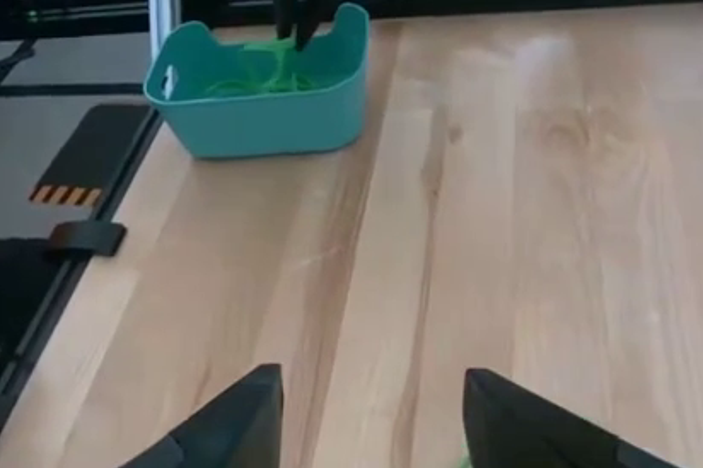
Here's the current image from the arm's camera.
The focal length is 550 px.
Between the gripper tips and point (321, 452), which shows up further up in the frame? The gripper tips are further up in the frame.
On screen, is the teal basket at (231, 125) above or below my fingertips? The teal basket at (231, 125) appears above the fingertips in the picture.
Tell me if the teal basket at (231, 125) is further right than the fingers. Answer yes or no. no
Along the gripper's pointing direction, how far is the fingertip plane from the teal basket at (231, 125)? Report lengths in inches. The teal basket at (231, 125): 11.6 in.
